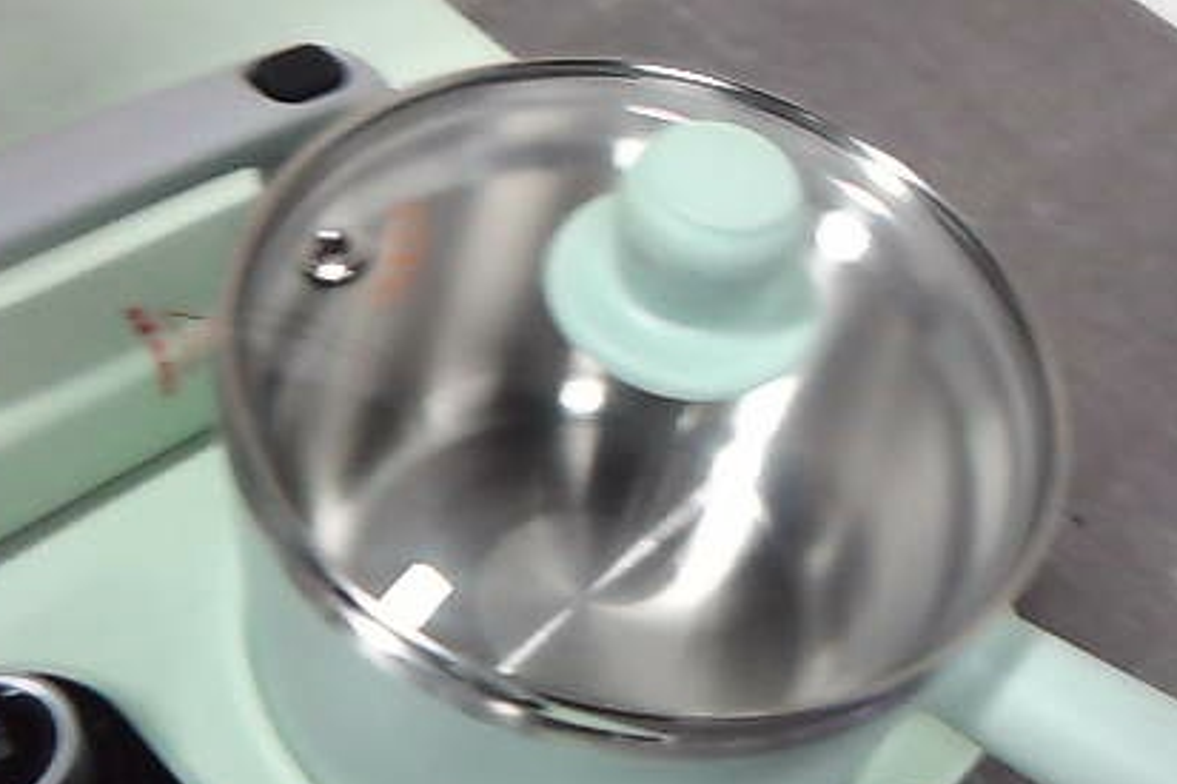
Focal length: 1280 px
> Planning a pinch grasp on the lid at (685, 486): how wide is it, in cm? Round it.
15 centimeters
